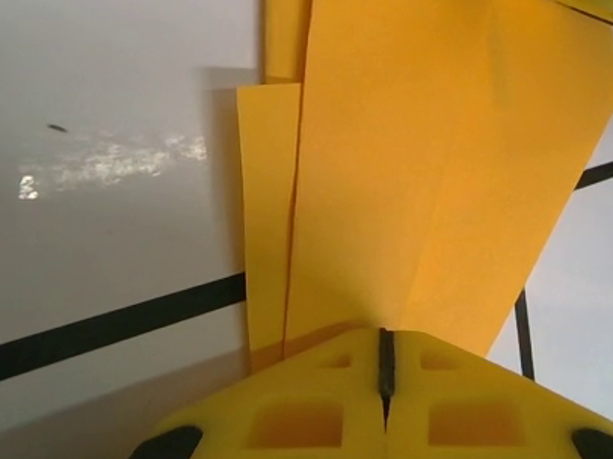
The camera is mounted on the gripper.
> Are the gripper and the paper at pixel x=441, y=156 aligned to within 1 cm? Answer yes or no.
No.
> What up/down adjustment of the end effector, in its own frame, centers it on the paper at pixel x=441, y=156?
Up by 2.3 cm.
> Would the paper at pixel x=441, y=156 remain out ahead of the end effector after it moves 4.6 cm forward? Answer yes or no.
No.
